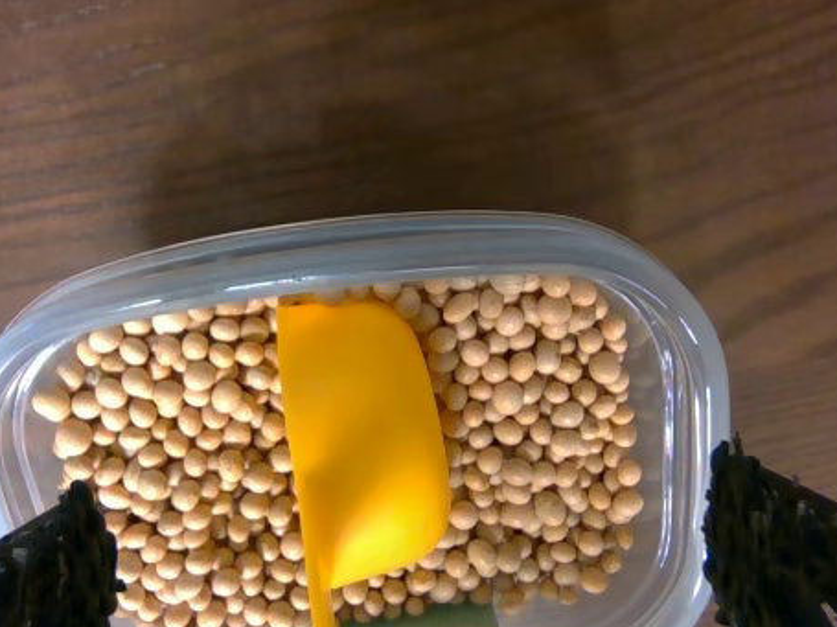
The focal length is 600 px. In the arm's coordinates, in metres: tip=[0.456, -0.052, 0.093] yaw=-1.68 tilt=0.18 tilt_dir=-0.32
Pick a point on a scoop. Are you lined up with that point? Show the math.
Scoop: pixel (359, 398)
Spot straight below the gripper: (382, 430)
Offset right in the image ≈ -0.005 m
Offset up in the image ≈ 0.008 m
Image right, in the arm's axes = (cos(yaw), sin(yaw)) = (cos(-1.68), sin(-1.68)) = (-0.109, -0.994)
Image up, in the arm's axes = (-sin(yaw), cos(yaw)) = (0.994, -0.109)
Move = offset right × image right + offset up × image up = -0.005 × (-0.109, -0.994) + 0.008 × (0.994, -0.109) = (0.008, 0.004) m
New position = tip + move = (0.456, -0.052) + (0.008, 0.004) = (0.464, -0.048) m
Distance to move = √(0.008² + 0.004²) = 0.009 m
Lined up (within 0.02 m)? 0.009 < 0.02, so yes
